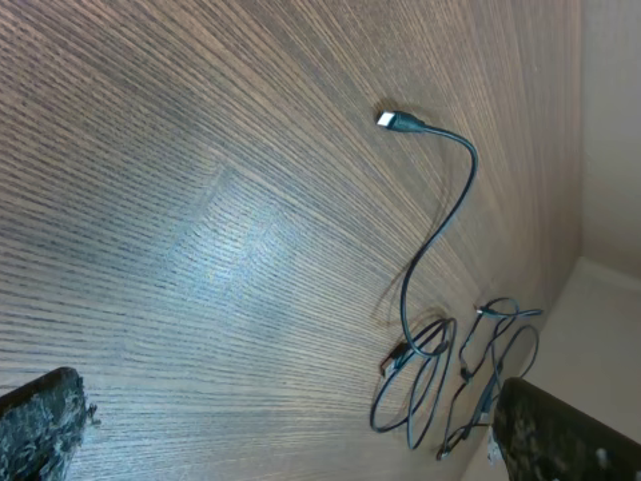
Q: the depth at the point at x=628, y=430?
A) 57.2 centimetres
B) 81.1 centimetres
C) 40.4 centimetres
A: B
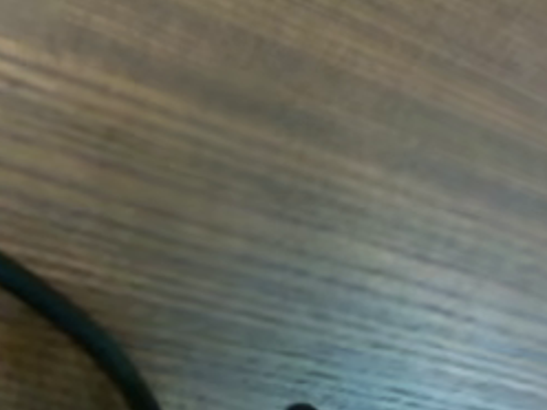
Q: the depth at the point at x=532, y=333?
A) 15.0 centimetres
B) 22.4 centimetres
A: A
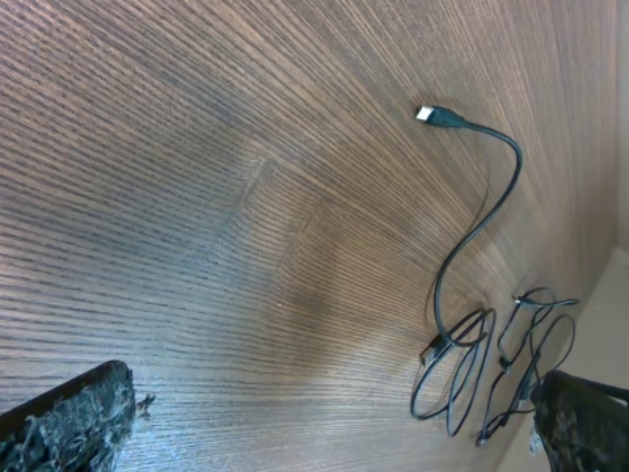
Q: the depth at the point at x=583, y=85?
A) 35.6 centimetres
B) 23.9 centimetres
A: A
